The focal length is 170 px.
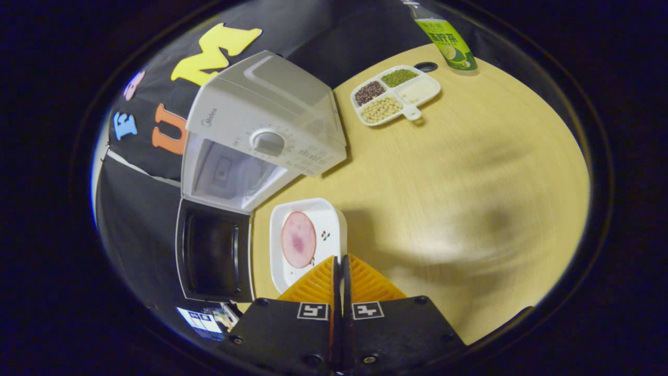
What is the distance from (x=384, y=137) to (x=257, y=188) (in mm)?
354

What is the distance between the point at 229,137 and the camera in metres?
0.177

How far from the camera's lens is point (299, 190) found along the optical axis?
356 millimetres

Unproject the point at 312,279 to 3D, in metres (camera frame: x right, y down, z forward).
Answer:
(-0.017, 0.072, 0.106)

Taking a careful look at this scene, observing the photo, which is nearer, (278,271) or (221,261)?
(278,271)

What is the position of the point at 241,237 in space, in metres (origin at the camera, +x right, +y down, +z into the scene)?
(-0.286, 0.154, 0.431)

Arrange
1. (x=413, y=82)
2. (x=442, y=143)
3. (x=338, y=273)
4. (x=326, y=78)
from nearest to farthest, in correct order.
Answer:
(x=338, y=273) → (x=442, y=143) → (x=413, y=82) → (x=326, y=78)

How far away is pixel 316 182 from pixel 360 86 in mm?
259

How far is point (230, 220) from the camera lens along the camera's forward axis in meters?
0.426

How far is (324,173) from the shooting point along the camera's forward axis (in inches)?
12.38

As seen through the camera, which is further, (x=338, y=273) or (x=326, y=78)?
(x=326, y=78)

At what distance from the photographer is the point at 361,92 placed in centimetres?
29.0

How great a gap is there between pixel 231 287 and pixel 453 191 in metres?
0.574

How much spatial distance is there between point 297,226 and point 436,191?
0.188 meters

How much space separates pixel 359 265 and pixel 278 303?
2.98 inches

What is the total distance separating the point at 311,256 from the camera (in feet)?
0.630

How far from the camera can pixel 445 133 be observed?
0.175 meters

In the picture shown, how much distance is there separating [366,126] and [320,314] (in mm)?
301

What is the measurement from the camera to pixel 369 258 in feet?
0.678

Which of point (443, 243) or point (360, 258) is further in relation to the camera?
point (360, 258)

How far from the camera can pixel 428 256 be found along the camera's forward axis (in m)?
0.156

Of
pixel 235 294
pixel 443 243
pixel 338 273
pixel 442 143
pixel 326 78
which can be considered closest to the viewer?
pixel 338 273

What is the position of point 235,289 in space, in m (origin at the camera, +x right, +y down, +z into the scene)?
(-0.298, 0.326, 0.345)
